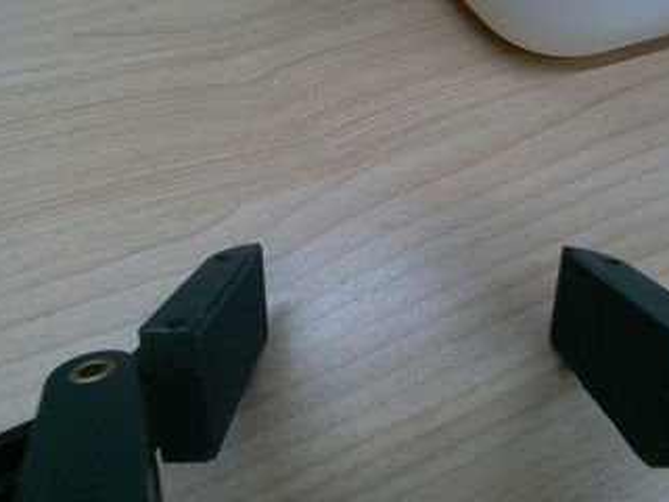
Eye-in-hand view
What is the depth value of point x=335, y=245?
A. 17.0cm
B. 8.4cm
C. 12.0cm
C
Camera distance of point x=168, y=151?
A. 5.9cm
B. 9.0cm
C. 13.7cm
C
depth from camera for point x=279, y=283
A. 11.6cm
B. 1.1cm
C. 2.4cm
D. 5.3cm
A
